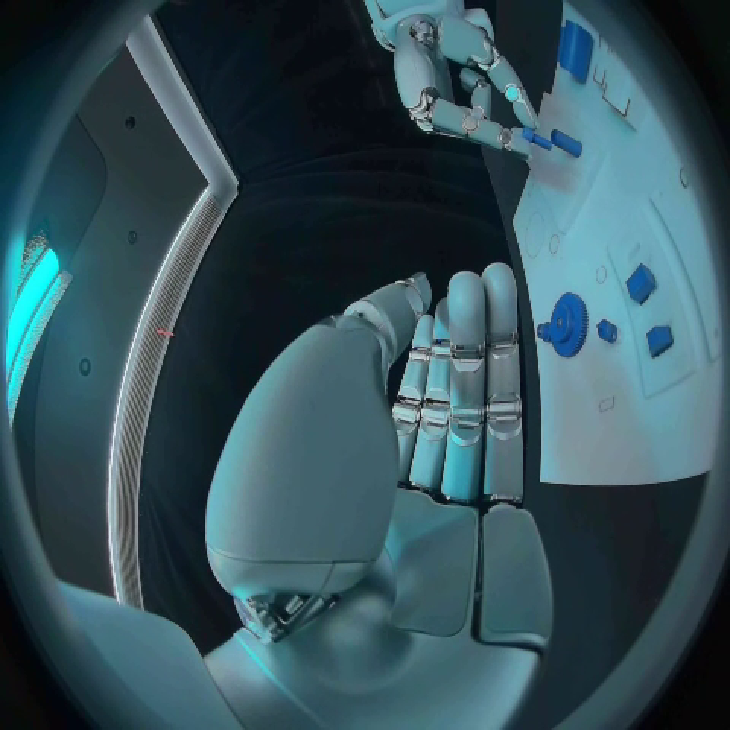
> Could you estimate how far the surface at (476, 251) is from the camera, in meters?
About 0.612 m.
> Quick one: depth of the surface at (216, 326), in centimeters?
About 84.8 cm.
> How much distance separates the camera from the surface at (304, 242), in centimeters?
About 80.4 cm.
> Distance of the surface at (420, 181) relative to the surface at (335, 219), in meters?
About 0.400 m.
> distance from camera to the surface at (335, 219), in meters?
About 0.794 m.
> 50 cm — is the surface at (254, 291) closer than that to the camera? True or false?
False.
